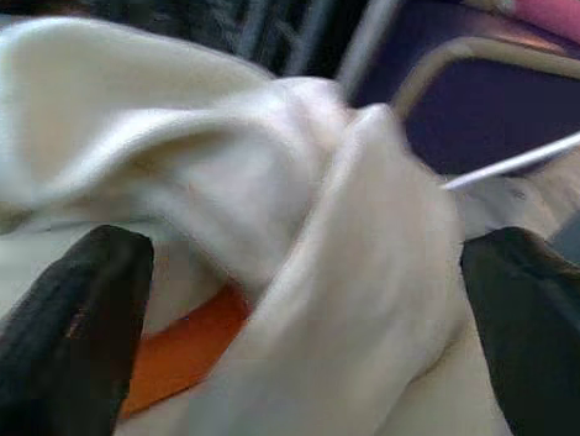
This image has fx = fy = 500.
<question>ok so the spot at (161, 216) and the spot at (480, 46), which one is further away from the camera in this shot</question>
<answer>The spot at (480, 46) sits farther back.</answer>
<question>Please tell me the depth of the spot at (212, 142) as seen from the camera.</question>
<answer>It's 0.10 metres away.</answer>
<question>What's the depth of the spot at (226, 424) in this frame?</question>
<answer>It's roughly 0.09 metres from the lens.</answer>
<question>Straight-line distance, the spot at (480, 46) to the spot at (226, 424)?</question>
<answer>roughly 0.94 metres</answer>
